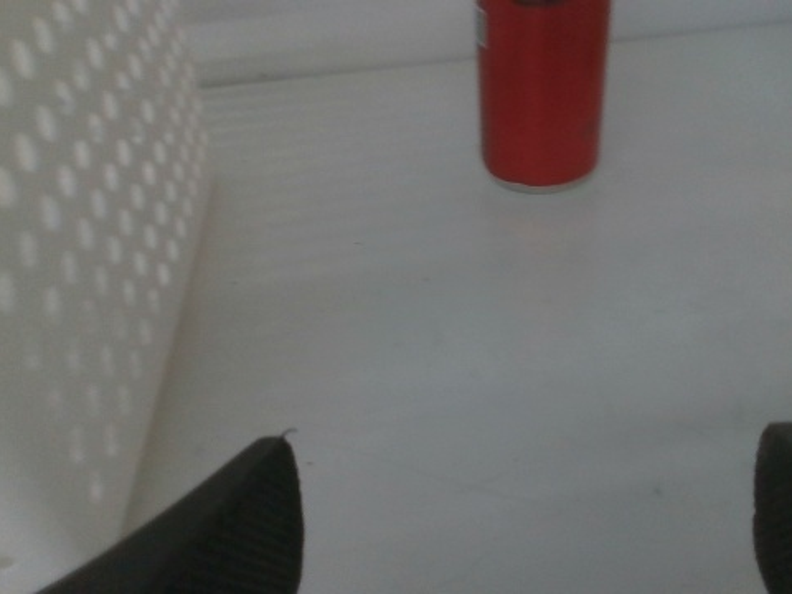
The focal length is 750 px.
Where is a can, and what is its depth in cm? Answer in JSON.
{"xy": [543, 91], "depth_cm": 30.8}
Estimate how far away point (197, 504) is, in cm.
9.3
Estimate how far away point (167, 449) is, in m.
0.244
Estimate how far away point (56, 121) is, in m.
0.190
